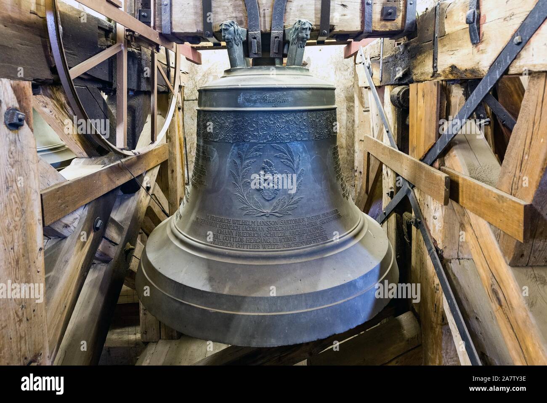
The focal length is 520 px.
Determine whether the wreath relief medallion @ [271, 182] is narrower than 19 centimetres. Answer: No
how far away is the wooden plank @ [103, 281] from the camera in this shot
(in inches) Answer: 139.6 inches
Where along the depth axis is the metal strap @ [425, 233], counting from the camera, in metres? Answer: 3.438 metres
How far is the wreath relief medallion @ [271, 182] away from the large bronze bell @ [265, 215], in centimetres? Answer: 19.0 centimetres
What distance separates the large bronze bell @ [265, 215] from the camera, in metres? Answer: 2.909 metres
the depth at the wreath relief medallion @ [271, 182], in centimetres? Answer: 289.5 centimetres
